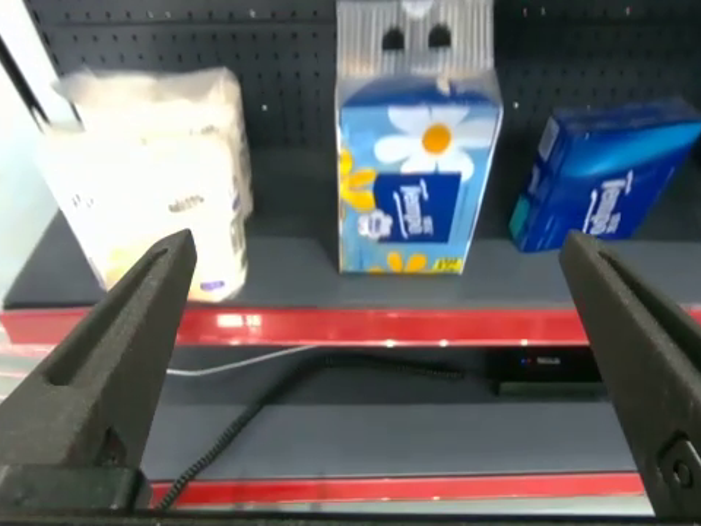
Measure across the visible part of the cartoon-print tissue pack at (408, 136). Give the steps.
Real size ≈ 13.1 cm
Edge pixels: (338, 136), (495, 136)
Size in the image = 495 − 338 = 157 px
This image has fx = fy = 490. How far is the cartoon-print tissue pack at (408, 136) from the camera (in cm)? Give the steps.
Distance = focal length × real size / size in the image = 490 × 13.1 / 157 = 40.9 cm
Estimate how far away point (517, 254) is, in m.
0.548
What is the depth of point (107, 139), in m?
0.426
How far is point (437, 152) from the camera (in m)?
0.411
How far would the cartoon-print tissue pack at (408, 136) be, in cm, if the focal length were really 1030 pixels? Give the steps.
Distance = focal length × real size / size in the image = 1030 × 13.1 / 157 = 85.9 cm
